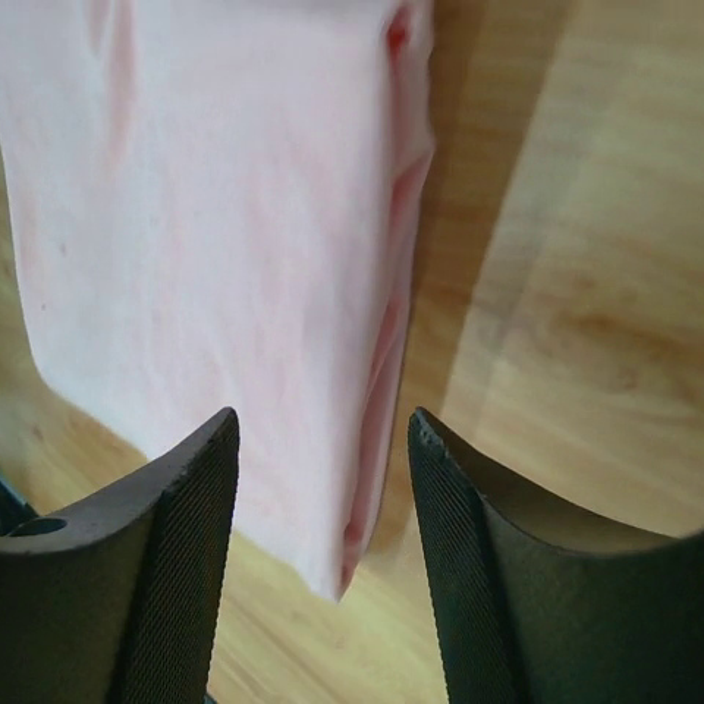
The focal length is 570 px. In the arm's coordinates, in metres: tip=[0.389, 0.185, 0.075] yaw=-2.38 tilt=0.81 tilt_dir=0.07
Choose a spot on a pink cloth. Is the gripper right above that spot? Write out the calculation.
Pink cloth: pixel (219, 157)
Spot straight below the gripper: (433, 359)
Offset right in the picture ≈ -0.069 m
Offset up in the picture ≈ 0.063 m
Picture right, in the arm's axes = (cos(yaw), sin(yaw)) = (cos(-2.38), sin(-2.38)) = (-0.724, -0.690)
Picture up, in the arm's axes = (-sin(yaw), cos(yaw)) = (0.690, -0.724)
Move = offset right × picture right + offset up × picture up = -0.069 × (-0.724, -0.690) + 0.063 × (0.690, -0.724) = (0.093, 0.002) m
Goal = tip + move = (0.389, 0.185) + (0.093, 0.002) = (0.482, 0.187) m
Distance to move = √(0.093² + 0.002²) = 0.093 m
Lined up (within 0.02 m)? 0.093 ≥ 0.02, so no
